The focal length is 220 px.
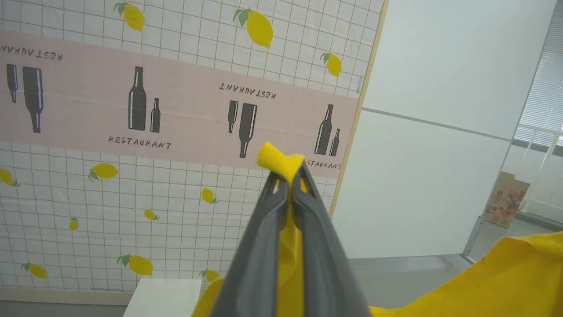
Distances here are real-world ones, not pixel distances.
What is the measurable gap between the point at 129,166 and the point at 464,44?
4.855 feet

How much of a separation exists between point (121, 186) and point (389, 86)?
1096 millimetres

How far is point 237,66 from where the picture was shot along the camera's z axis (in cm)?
63.6

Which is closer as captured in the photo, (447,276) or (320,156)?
(320,156)

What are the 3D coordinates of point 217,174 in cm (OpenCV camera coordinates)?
(-21.4, 7.8, 70.9)

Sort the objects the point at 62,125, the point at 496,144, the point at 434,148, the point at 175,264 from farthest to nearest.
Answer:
the point at 496,144
the point at 434,148
the point at 175,264
the point at 62,125

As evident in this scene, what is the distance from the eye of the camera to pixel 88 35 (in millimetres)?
524

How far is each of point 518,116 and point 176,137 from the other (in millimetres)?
1808

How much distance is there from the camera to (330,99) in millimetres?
733

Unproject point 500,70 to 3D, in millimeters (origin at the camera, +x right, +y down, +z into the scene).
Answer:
(1155, -423, 1072)

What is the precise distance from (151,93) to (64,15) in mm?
268

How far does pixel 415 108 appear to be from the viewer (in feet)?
3.331

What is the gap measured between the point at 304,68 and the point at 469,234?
5.268 ft

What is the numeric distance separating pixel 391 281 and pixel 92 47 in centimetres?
164.0

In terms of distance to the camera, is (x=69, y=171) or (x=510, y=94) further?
(x=510, y=94)

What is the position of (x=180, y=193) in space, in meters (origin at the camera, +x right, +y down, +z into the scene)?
(-0.330, 0.139, 0.697)

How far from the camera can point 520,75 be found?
111.3 cm

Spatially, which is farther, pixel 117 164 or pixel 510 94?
pixel 510 94

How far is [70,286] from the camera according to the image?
0.695m

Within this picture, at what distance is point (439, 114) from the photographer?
1055mm

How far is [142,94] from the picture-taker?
0.594m

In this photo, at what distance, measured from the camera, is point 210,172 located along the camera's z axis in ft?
2.305

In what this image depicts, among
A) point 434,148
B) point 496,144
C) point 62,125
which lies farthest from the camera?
point 496,144
